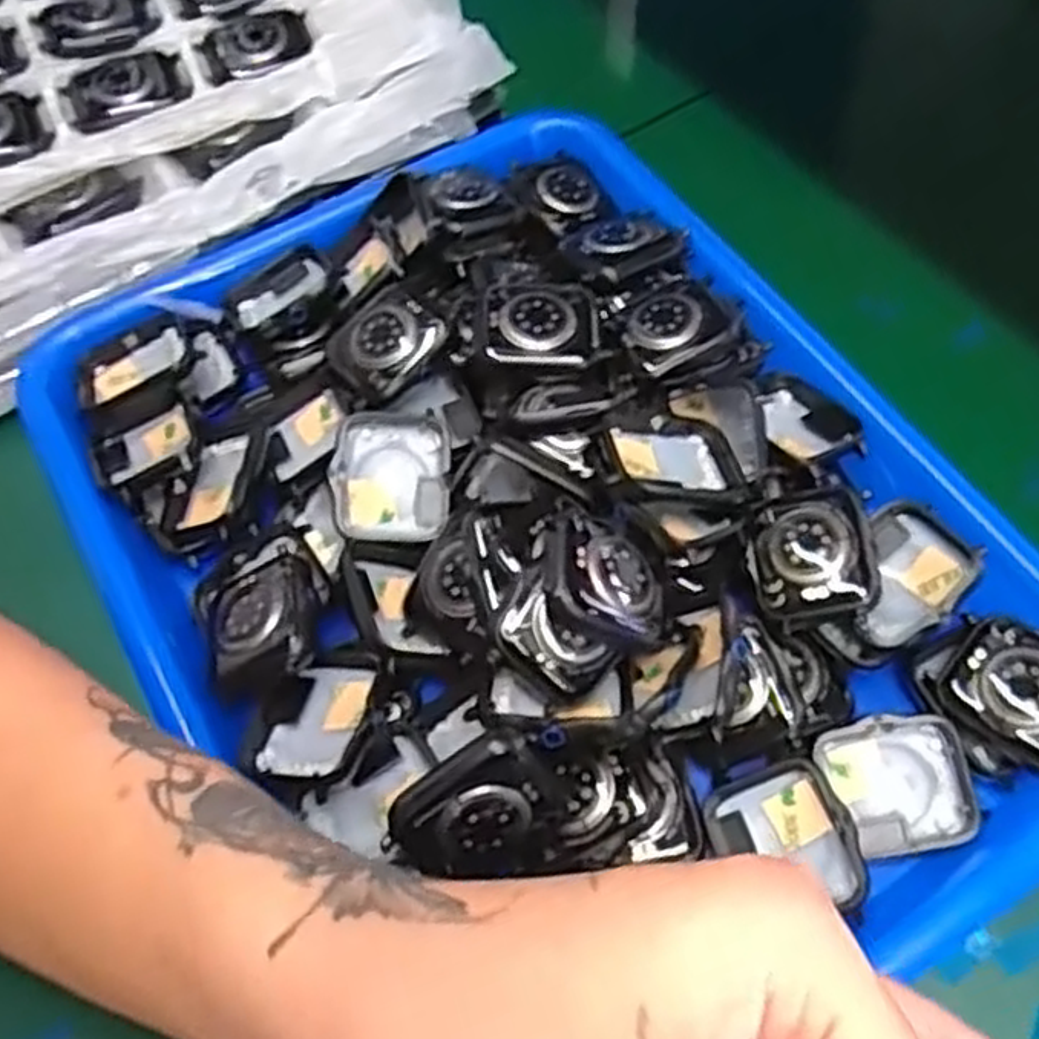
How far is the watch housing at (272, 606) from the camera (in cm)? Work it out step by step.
Opposite edges: (266, 542), (265, 694)
Actual size ≈ 4.7 cm
Size in the image = sqrt((266 - 265)^2 + (694 - 542)^2) = 152 px
Focal length ≈ 1050 px
Distance from the camera = focal length * actual size / size in the image = 1050 * 4.7 / 152 = 32.5 cm
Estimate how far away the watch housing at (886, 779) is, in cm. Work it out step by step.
Opposite edges: (869, 717), (920, 856)
Actual size ≈ 4.3 cm
Size in the image = sqrt((920 - 869)^2 + (856 - 717)^2) = 148 px
Distance from the camera = focal length * actual size / size in the image = 1050 * 4.3 / 148 = 30.5 cm
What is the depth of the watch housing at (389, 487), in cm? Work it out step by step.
Opposite edges: (387, 414), (387, 544)
Actual size ≈ 4.3 cm
Size in the image = 544 - 414 = 130 px
Distance from the camera = focal length * actual size / size in the image = 1050 * 4.3 / 130 = 34.7 cm
